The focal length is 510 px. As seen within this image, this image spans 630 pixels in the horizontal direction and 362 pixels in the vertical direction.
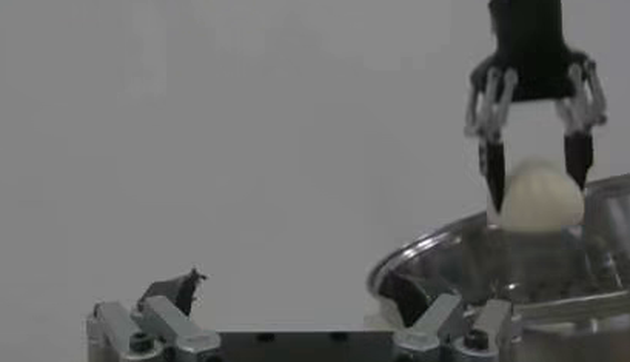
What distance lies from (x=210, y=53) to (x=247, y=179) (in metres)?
0.176

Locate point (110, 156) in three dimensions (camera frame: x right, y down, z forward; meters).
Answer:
(-0.275, -0.033, 0.654)

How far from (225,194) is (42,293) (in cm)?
28.2

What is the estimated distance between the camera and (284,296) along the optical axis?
0.693 metres

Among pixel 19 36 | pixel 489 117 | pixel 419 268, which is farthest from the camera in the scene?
pixel 19 36

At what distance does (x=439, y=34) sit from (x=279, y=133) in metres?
0.251

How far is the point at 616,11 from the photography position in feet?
2.294

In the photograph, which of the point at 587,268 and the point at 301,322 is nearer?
the point at 587,268

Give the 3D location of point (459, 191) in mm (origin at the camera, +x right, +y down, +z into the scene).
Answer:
(192, 14, 700)

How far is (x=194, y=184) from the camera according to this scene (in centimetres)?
67.1

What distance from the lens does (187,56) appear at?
0.659 metres

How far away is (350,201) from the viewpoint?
2.272 ft

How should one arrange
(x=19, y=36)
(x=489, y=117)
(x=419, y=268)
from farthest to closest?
(x=19, y=36)
(x=419, y=268)
(x=489, y=117)

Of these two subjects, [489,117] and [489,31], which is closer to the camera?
[489,117]

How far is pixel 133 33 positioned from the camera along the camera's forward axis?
0.648m

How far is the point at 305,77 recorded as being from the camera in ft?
2.222

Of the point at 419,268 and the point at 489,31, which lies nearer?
the point at 419,268

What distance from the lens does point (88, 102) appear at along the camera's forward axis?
2.119ft

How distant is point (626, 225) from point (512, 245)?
0.307ft

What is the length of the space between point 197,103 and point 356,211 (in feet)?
0.845

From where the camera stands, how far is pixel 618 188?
0.469 metres

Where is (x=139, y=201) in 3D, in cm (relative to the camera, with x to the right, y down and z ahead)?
(-23.7, 2.7, 66.3)

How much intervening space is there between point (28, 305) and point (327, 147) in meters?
0.457
